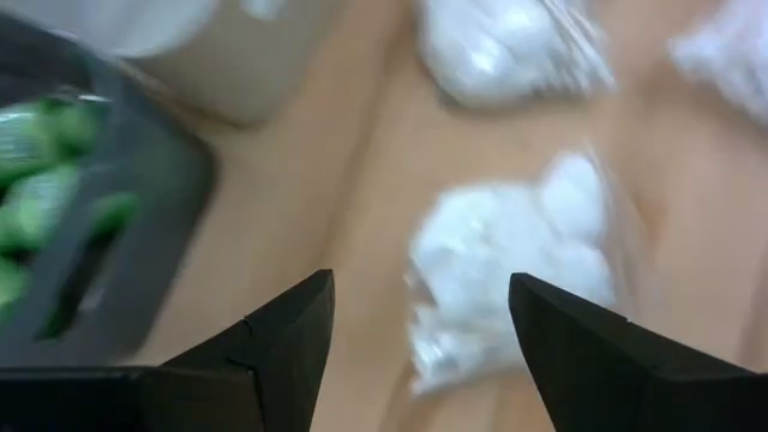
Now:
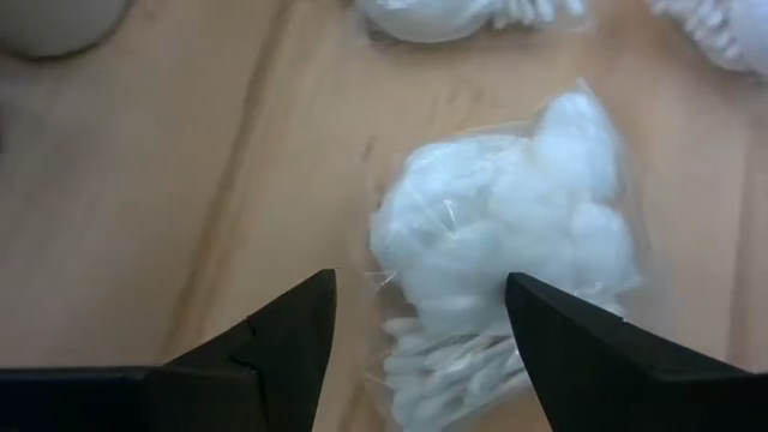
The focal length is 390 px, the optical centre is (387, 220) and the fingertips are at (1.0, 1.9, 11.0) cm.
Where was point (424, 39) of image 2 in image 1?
[483, 106]
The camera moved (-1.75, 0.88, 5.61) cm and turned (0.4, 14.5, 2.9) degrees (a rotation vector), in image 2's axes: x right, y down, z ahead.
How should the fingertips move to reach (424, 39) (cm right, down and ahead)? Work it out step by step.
Same point in image 1: (483, 106)
Lens distortion: small
Without the rotation = (483, 106) rotated by (-0.4, -14.5, -2.9) degrees = (377, 110)
Shift in y = 110 - 39 = 71 px
Pixels from centre = 110 - 220 = -110 px
Depth = (focal length * move down - pixels from centre * move ahead) / shift = (390 * 0.88 - (-110) * 5.61) / 71 = (343.2 - (-617.1)) / 71 = 960.3 / 71 = 13.5 cm
Right of the camera = (x - centre x) * depth / focal length = (424 - 387) * 13.5 / 390 = 1.3 cm
Down from the camera = (y - centre y) * depth / focal length = (39 - 220) * 13.5 / 390 = -6.3 cm
Offset = (right, down, depth) - fingertips = (1.3, -6.3, 13.5) - (1.0, 1.9, 11.0) = (0.3, -8.2, 2.5) cm
Between the fingers? no
